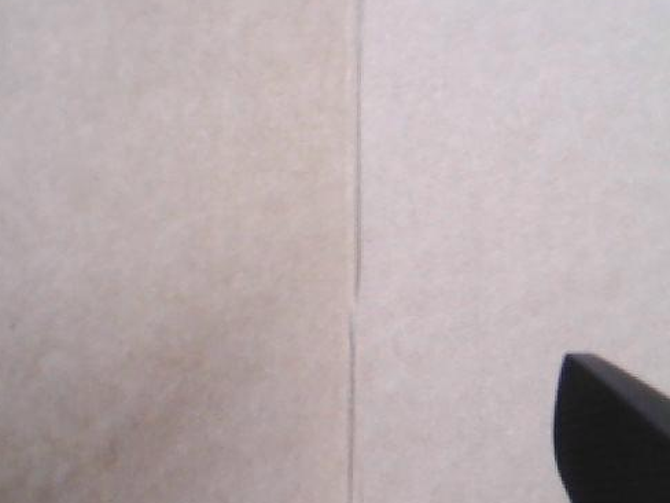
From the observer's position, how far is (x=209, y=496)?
0.165 metres

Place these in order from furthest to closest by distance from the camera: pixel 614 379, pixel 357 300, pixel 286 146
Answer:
pixel 357 300 > pixel 286 146 > pixel 614 379

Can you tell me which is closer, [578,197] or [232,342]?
[232,342]

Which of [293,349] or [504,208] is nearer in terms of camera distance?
[293,349]

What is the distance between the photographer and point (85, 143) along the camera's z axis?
12.7 cm

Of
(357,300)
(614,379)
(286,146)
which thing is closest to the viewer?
(614,379)

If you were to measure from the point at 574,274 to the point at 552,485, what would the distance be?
0.080 meters

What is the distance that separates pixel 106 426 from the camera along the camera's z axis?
144 millimetres

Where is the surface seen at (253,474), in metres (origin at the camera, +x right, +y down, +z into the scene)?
(-0.021, 0.056, 0.172)

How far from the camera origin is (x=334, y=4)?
0.501 feet

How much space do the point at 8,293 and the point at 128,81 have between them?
46 millimetres

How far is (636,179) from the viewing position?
23.7cm

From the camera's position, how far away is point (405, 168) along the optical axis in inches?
6.99

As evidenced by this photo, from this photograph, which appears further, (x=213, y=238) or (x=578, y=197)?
(x=578, y=197)

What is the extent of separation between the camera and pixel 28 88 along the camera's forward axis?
0.119m

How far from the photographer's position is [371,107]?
16.6 centimetres

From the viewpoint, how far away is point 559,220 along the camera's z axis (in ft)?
0.719

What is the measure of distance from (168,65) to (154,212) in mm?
30

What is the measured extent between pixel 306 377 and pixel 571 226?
10.4 cm

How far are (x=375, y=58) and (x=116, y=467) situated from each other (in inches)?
4.37

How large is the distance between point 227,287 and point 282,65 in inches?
2.03

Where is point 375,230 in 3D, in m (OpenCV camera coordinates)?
(0.010, -0.006, 0.177)

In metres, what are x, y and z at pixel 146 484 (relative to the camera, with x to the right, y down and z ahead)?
(-0.043, 0.053, 0.153)
